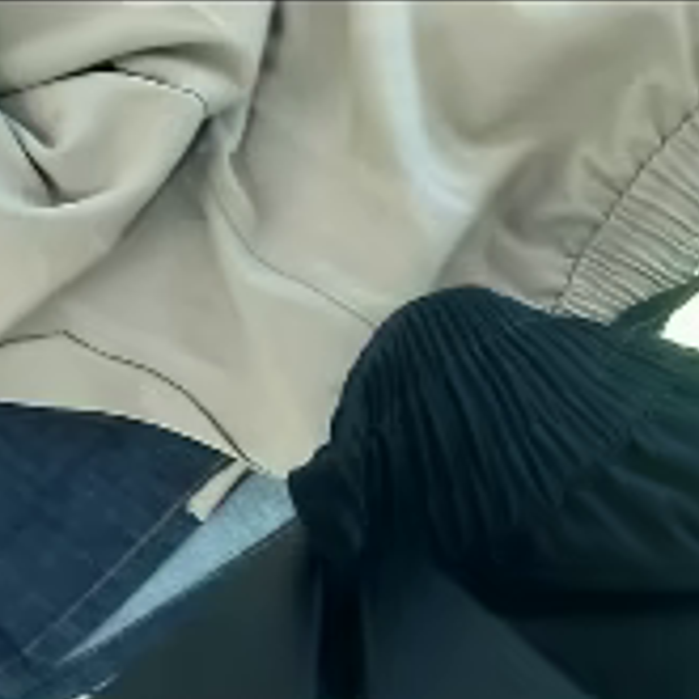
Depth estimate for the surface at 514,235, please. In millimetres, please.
About 446 millimetres
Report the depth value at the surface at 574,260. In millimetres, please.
About 452 millimetres
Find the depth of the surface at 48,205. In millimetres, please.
About 384 millimetres
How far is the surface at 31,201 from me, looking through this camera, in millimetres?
About 380 millimetres
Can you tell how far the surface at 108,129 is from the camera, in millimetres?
About 388 millimetres
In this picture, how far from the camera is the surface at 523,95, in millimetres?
About 438 millimetres
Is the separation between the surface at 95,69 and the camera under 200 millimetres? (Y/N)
N
